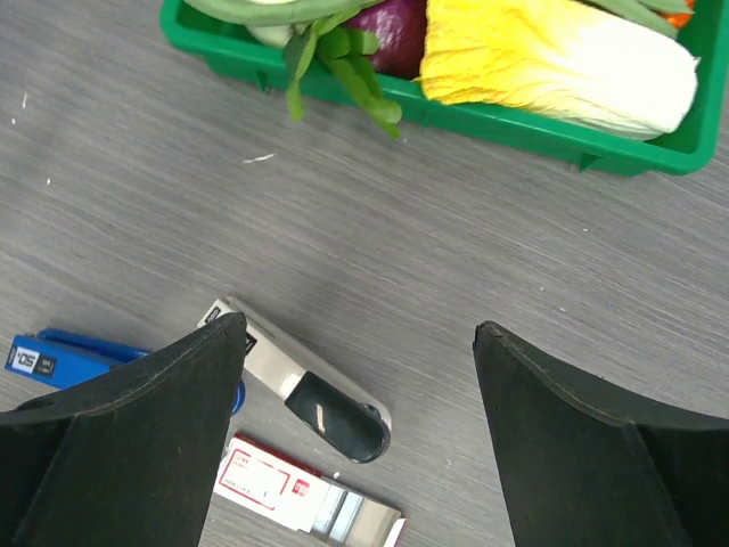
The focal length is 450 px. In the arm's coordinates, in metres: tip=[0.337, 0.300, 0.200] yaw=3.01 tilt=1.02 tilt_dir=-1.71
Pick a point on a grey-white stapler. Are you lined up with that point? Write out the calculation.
Grey-white stapler: at (301, 382)
Going straight down, the gripper lands at: (360, 334)
Gap right in the image ≈ -0.035 m
Gap up in the image ≈ -0.030 m
Image right, in the arm's axes = (cos(yaw), sin(yaw)) = (cos(3.01), sin(3.01)) = (-0.991, 0.131)
Image up, in the arm's axes = (-sin(yaw), cos(yaw)) = (-0.131, -0.991)
Move = gap right · image right + gap up · image up = -0.035 · (-0.991, 0.131) + (-0.030) · (-0.131, -0.991) = (0.039, 0.025) m
Target = tip + move = (0.337, 0.300) + (0.039, 0.025) = (0.376, 0.325) m
Distance to move = √(0.039² + 0.025²) = 0.046 m
Lined up (within 0.02 m)? 0.046 ≥ 0.02, so no
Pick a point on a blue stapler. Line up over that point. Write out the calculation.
Blue stapler: at (68, 360)
Going straight down, the gripper lands at: (360, 334)
Gap right in the image ≈ -0.182 m
Gap up in the image ≈ -0.019 m
Image right, in the arm's axes = (cos(yaw), sin(yaw)) = (cos(3.01), sin(3.01)) = (-0.991, 0.131)
Image up, in the arm's axes = (-sin(yaw), cos(yaw)) = (-0.131, -0.991)
Move = gap right · image right + gap up · image up = -0.182 · (-0.991, 0.131) + (-0.019) · (-0.131, -0.991) = (0.183, -0.005) m
Target = tip + move = (0.337, 0.300) + (0.183, -0.005) = (0.520, 0.295) m
Distance to move = √(0.183² + (-0.005)²) = 0.183 m
Already lined up (within 0.02 m)? 0.183 ≥ 0.02, so no
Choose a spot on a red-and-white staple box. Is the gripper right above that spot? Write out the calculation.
Red-and-white staple box: at (296, 496)
Going straight down, the gripper lands at: (360, 334)
Gap right in the image ≈ -0.043 m
Gap up in the image ≈ -0.111 m
Image right, in the arm's axes = (cos(yaw), sin(yaw)) = (cos(3.01), sin(3.01)) = (-0.991, 0.131)
Image up, in the arm's axes = (-sin(yaw), cos(yaw)) = (-0.131, -0.991)
Move = gap right · image right + gap up · image up = -0.043 · (-0.991, 0.131) + (-0.111) · (-0.131, -0.991) = (0.057, 0.104) m
Target = tip + move = (0.337, 0.300) + (0.057, 0.104) = (0.394, 0.404) m
Distance to move = √(0.057² + 0.104²) = 0.119 m
Lined up (within 0.02 m)? 0.119 ≥ 0.02, so no
